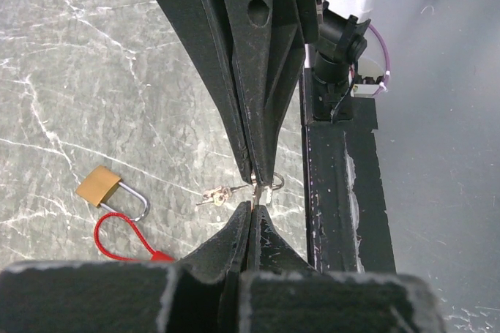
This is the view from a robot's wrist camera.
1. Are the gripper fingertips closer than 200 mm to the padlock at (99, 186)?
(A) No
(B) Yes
(A) No
